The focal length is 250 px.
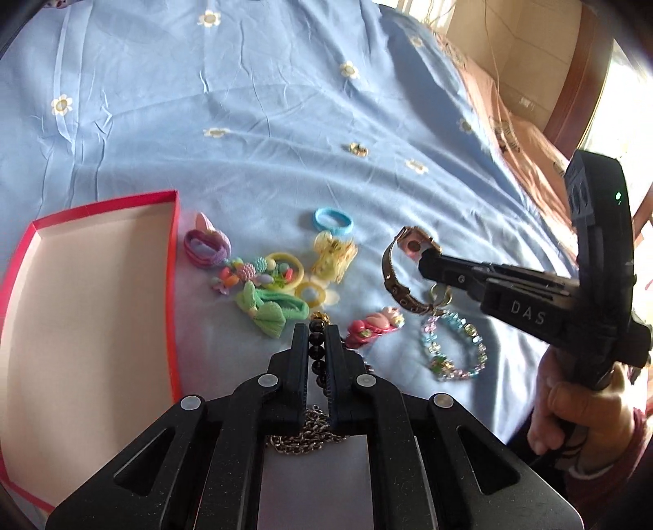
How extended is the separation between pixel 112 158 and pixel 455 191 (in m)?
0.54

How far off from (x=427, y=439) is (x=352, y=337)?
119mm

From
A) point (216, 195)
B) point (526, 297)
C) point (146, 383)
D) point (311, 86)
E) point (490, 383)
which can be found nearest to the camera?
point (526, 297)

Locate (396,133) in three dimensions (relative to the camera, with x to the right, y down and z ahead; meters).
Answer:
(0.182, -0.298, 0.482)

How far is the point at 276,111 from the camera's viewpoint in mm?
385

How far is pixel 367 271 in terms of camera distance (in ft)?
0.72

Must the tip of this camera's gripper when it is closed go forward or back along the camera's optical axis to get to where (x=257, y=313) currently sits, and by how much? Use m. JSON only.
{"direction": "forward", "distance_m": 0.035}

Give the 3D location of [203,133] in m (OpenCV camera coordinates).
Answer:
(-0.173, -0.208, 0.323)

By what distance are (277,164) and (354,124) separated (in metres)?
0.24

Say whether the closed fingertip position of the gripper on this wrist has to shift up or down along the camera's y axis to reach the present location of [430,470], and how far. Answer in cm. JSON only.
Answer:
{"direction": "down", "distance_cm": 2.0}

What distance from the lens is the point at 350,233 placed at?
249 mm

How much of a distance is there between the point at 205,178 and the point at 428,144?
49.1 cm

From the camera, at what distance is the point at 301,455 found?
4.68 inches

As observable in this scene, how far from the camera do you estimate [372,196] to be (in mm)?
274

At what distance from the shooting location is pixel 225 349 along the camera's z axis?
0.16m

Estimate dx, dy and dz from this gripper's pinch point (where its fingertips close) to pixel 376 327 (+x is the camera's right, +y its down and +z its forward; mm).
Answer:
(45, 9, 47)

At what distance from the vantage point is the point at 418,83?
48.1 cm

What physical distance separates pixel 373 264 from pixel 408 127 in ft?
1.45

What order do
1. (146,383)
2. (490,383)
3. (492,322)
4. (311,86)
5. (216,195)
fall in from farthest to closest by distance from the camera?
1. (311,86)
2. (216,195)
3. (492,322)
4. (490,383)
5. (146,383)

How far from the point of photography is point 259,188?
0.26m

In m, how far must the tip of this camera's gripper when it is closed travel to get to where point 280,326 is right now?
0.04

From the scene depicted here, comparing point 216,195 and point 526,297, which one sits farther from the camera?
point 216,195

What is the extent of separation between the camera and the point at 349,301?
7.86 inches

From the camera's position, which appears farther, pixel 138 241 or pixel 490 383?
pixel 138 241

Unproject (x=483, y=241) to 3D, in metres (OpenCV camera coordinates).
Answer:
(0.231, -0.036, 0.287)

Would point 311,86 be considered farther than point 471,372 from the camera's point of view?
Yes

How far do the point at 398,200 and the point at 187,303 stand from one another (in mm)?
253
